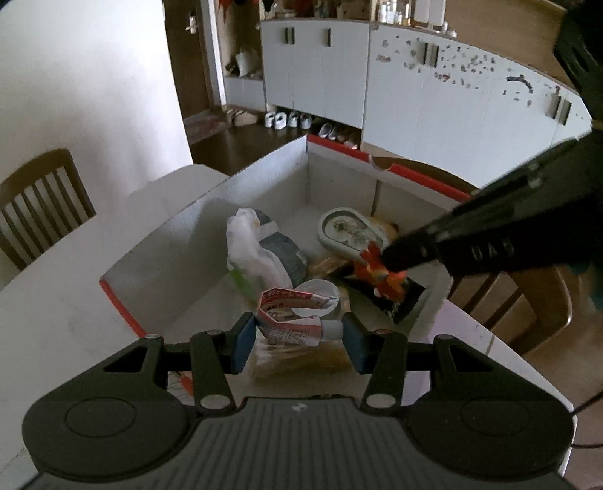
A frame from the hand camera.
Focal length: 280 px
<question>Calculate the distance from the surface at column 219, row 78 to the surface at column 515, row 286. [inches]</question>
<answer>118.5</answer>
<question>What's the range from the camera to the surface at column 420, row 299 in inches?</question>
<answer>10.1</answer>
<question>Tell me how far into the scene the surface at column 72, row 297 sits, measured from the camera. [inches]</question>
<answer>11.7</answer>
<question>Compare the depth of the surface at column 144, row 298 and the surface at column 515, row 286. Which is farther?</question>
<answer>surface at column 515, row 286</answer>
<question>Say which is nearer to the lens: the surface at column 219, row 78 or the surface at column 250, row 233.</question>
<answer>surface at column 250, row 233</answer>
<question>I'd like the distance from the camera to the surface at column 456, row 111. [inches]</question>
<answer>52.4</answer>
